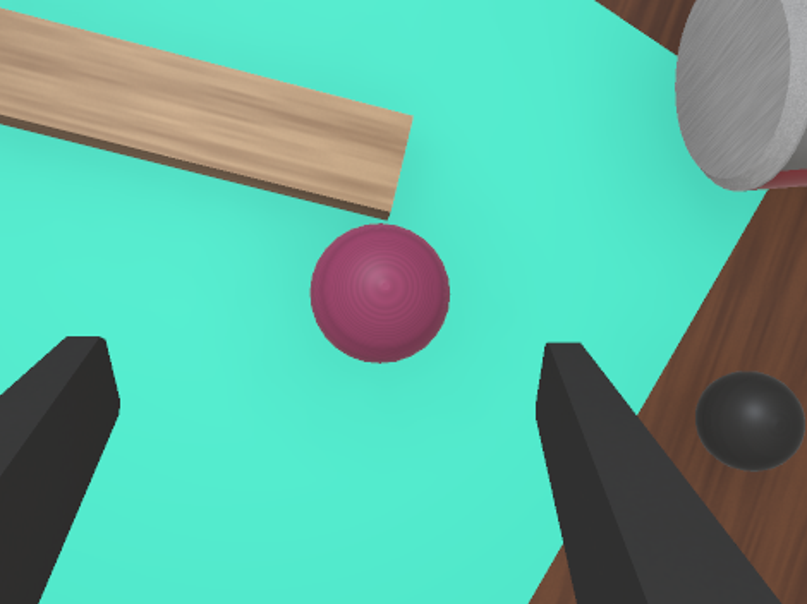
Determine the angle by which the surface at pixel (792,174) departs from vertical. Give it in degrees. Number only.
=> 14
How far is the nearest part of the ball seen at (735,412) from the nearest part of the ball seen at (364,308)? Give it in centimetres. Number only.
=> 8
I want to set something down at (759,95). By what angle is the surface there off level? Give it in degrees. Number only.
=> 90
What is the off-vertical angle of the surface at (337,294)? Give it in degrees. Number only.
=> 50
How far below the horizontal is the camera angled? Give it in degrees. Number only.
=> 82
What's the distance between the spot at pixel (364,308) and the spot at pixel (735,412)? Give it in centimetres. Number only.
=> 11
